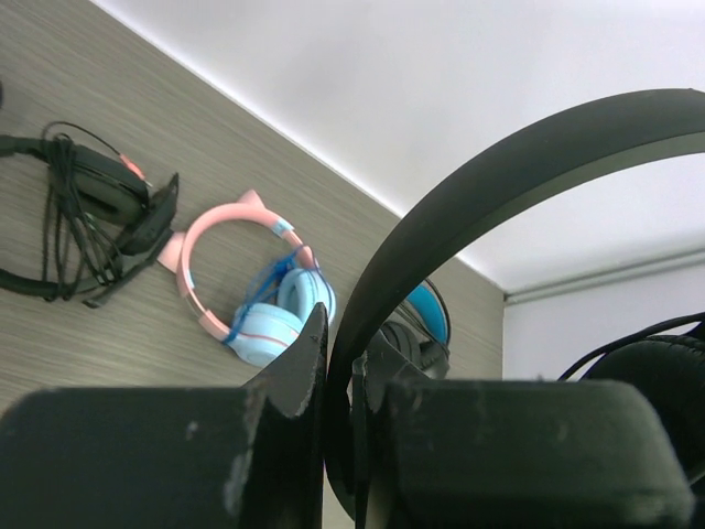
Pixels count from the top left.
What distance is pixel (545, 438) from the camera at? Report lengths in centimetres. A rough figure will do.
3
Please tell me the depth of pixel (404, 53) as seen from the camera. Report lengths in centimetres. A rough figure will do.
53
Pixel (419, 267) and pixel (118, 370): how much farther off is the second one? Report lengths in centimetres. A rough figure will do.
35
